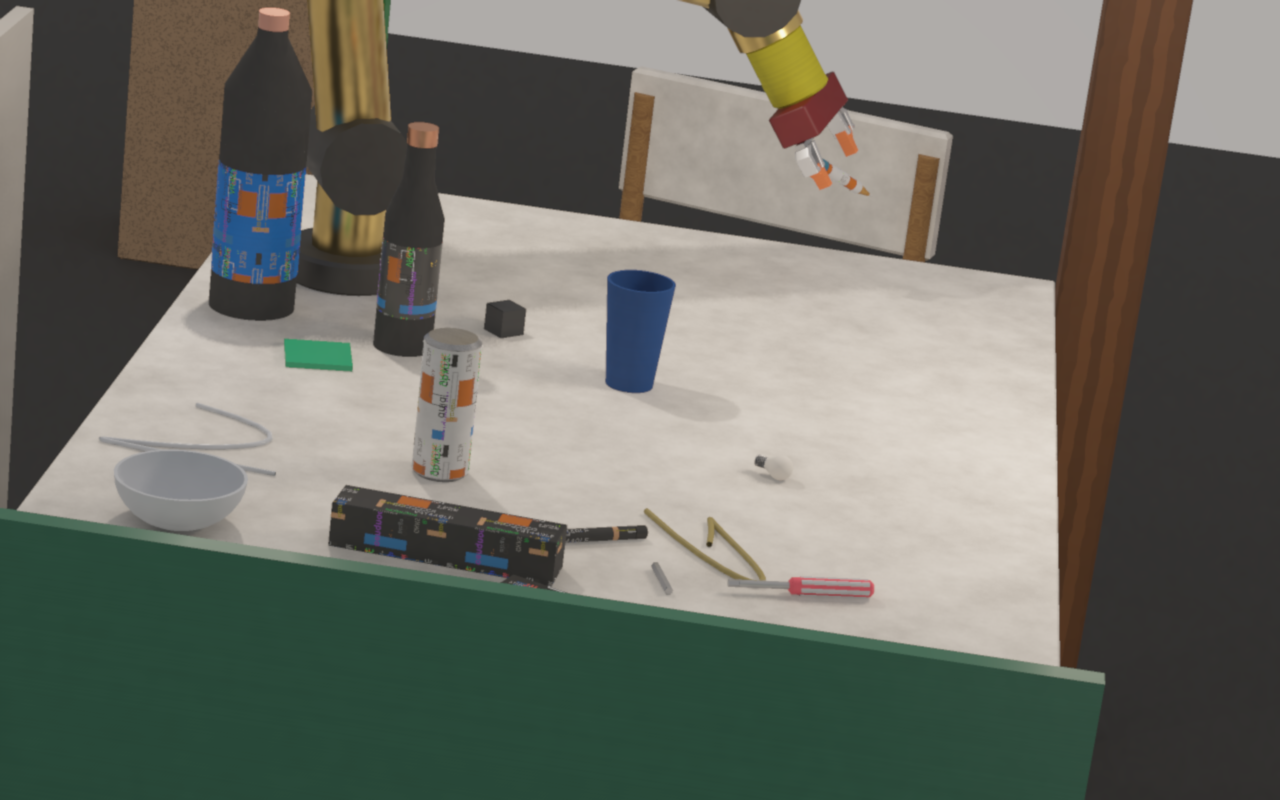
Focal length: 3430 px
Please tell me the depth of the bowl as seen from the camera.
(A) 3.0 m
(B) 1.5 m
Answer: A
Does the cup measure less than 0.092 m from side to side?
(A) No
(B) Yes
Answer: B
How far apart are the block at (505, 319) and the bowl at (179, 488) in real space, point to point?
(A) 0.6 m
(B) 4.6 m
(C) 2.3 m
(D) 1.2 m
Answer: A
